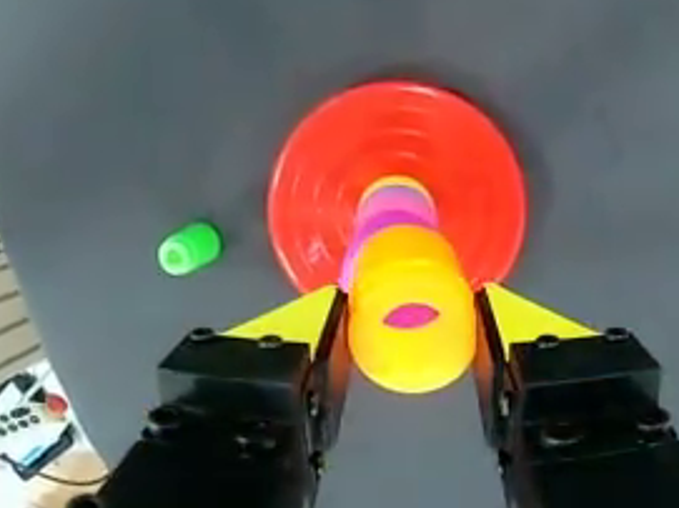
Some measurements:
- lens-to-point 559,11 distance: 31 centimetres
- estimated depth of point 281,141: 36 centimetres
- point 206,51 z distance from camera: 35 centimetres
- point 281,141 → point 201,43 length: 9 centimetres
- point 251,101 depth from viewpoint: 35 centimetres
